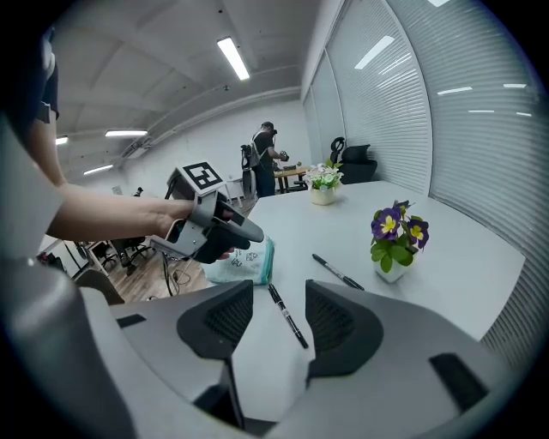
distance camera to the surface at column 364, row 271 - 24 cm
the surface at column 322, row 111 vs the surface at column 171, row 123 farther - the surface at column 171, row 123
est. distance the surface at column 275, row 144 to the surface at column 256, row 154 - 213 cm
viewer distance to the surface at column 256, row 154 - 158 cm
